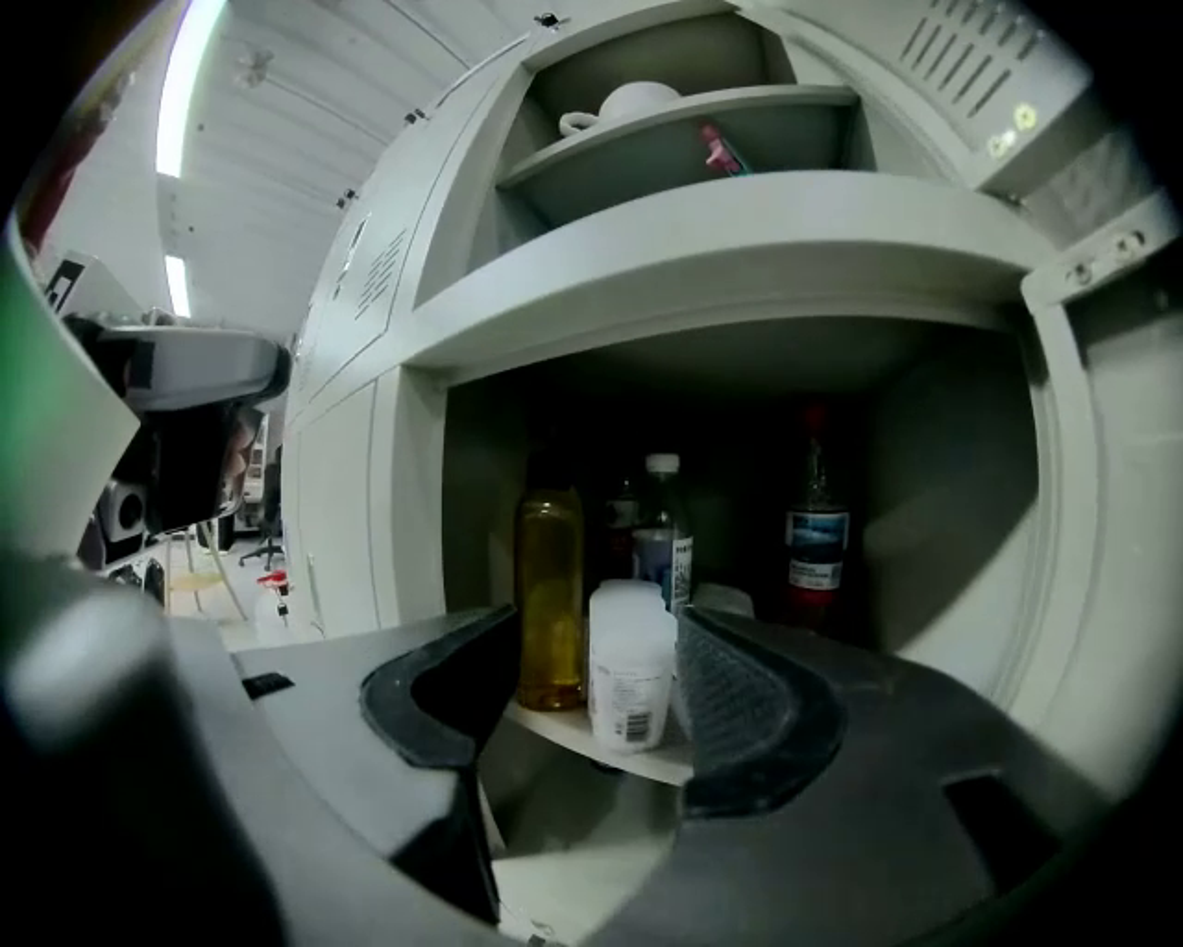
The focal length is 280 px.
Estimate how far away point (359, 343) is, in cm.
16.0
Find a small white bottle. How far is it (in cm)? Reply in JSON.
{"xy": [633, 670], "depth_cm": 11.0}
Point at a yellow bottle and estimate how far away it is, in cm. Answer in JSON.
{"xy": [549, 596], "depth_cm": 15.5}
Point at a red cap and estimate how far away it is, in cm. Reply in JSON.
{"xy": [814, 418], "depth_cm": 22.8}
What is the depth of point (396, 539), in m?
0.12
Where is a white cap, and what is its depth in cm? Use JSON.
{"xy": [662, 463], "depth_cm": 24.6}
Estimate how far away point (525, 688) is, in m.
0.15
